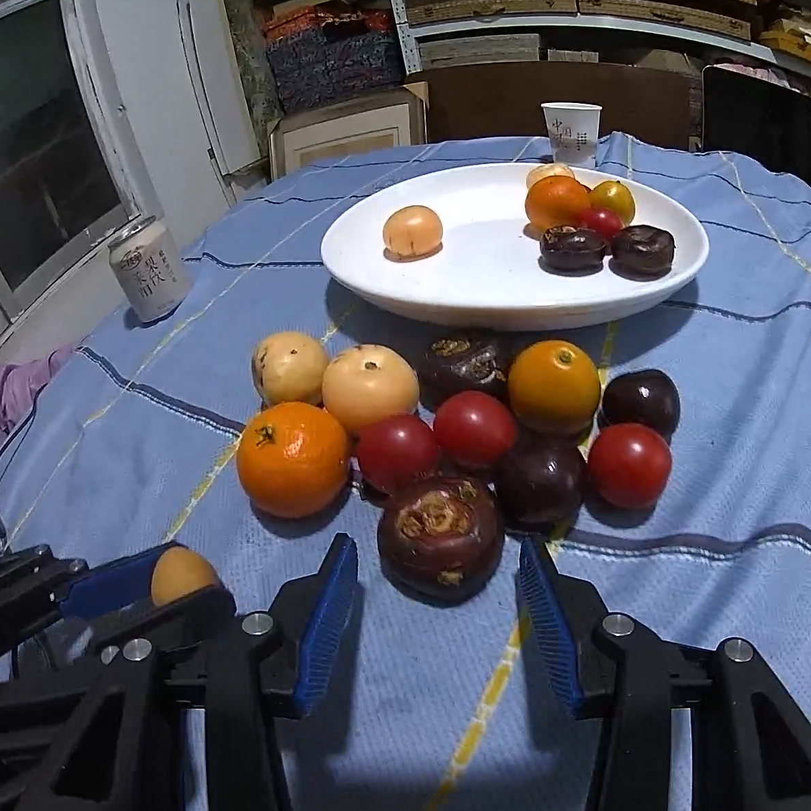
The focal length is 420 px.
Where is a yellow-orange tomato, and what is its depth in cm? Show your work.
Location: (553, 386)
Edge pixels: (508, 382), (600, 391)
Apparent size = √((600 − 508)² + (391 − 382)²) = 92 px
Real size ≈ 3.5 cm
Distance = focal length × real size ÷ apparent size = 420 × 3.5 ÷ 92 = 16.0 cm
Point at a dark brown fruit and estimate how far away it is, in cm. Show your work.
Location: (439, 531)
Edge pixels: (377, 539), (503, 539)
Apparent size = 503 − 377 = 126 px
Real size ≈ 3.9 cm
Distance = focal length × real size ÷ apparent size = 420 × 3.9 ÷ 126 = 13.0 cm
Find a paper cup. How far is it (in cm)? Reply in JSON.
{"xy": [573, 122], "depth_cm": 36.5}
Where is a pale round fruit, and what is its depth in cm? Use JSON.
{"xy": [370, 382], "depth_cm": 16.4}
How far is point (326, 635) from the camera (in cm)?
8.3
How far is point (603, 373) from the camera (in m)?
0.189
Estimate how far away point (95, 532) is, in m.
0.170
